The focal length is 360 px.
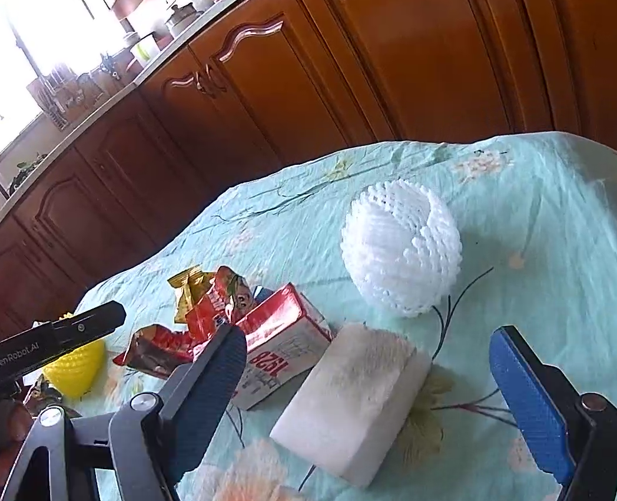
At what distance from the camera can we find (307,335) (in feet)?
0.681

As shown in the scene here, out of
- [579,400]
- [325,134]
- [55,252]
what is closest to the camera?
[579,400]

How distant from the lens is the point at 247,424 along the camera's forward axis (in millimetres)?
223

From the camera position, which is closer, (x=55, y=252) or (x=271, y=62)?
(x=271, y=62)

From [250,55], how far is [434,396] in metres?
0.973

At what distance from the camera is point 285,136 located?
107.8cm

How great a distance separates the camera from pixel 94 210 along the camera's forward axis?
121.6cm

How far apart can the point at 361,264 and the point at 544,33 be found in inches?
24.68

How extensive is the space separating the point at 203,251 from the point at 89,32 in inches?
74.91

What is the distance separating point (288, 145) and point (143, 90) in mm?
719

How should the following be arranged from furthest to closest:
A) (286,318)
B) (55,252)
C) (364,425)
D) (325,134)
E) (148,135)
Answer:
1. (148,135)
2. (55,252)
3. (325,134)
4. (286,318)
5. (364,425)

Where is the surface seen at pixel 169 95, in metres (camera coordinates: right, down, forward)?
(-0.540, -0.566, 1.204)

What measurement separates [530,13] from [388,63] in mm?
336

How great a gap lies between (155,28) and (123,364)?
6.570ft

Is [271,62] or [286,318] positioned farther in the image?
[271,62]

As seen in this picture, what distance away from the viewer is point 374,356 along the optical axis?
0.173 meters

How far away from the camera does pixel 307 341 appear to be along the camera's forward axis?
21.1 cm

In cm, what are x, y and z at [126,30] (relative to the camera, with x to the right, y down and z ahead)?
(-119.3, -130.9, 173.5)

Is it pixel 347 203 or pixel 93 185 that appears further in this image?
pixel 93 185

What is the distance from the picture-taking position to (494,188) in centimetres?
24.3

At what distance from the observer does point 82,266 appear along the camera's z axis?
3.917 feet

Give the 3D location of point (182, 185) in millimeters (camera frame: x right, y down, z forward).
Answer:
(-541, -268, 1464)

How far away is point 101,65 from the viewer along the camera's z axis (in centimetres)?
142.5
